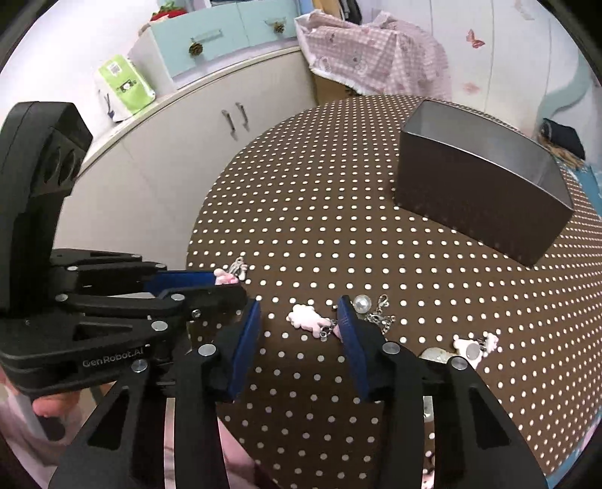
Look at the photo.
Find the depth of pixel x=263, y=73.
27.8 in
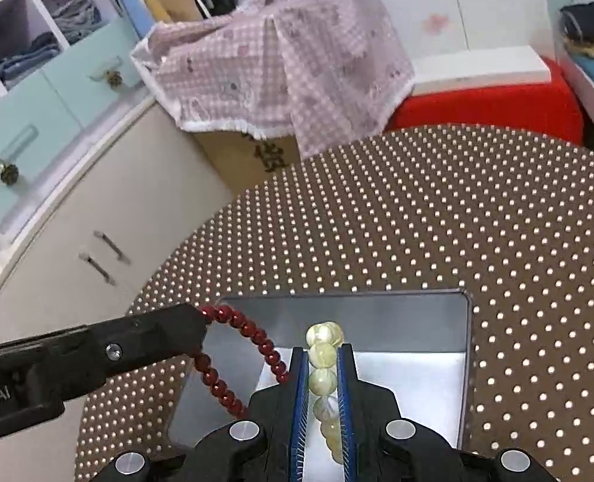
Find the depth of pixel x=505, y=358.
7.0 in
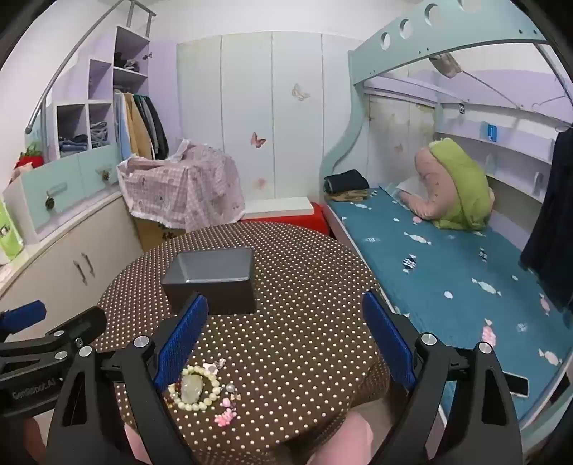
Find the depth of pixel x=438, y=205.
44.3 in
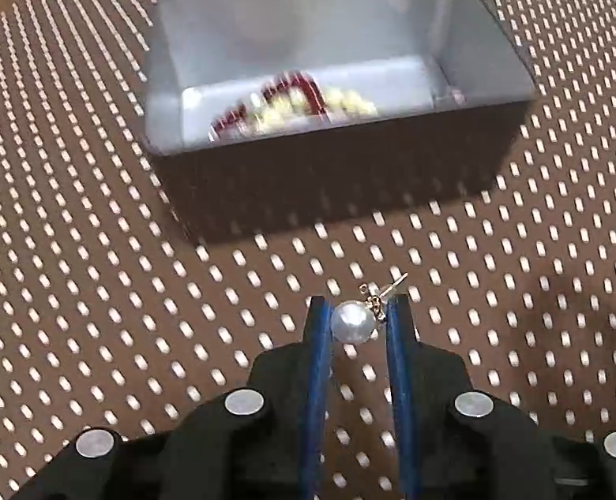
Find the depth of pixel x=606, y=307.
7.4 in
